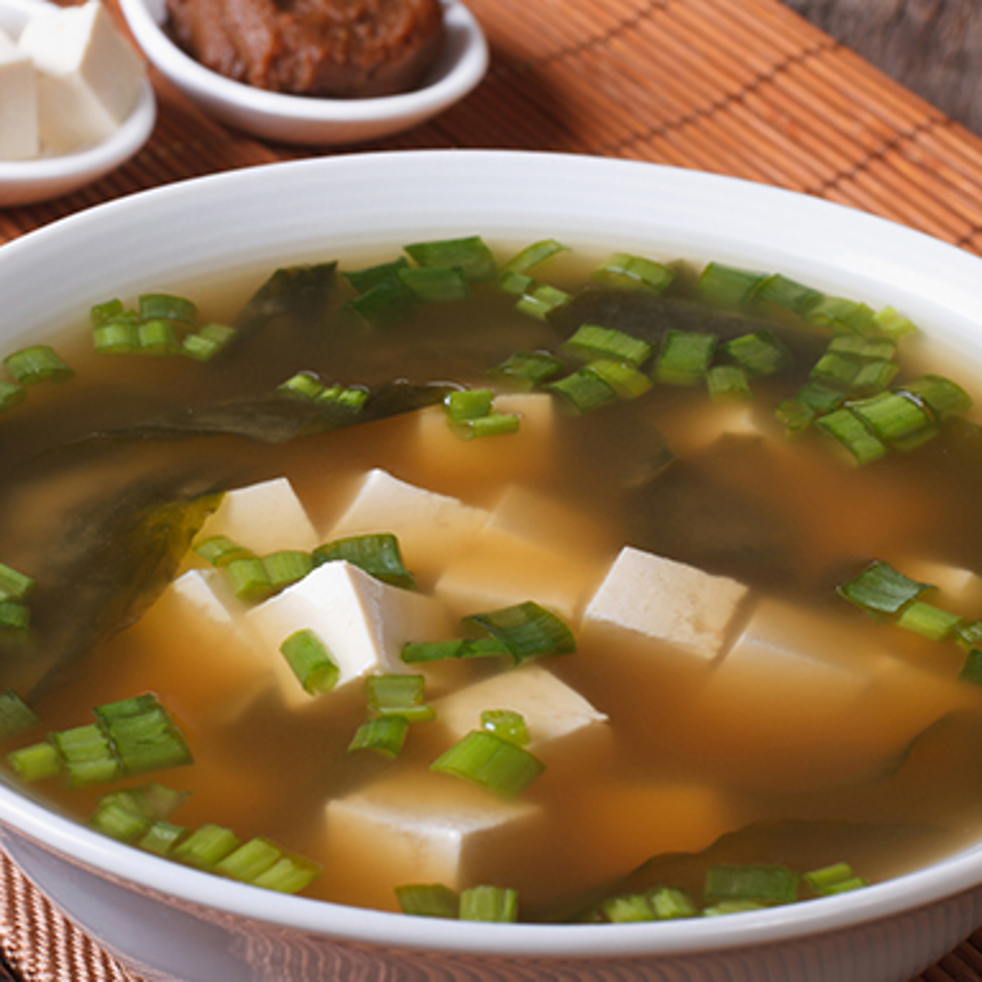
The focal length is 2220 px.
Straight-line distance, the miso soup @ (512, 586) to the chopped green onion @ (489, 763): 1 inch.
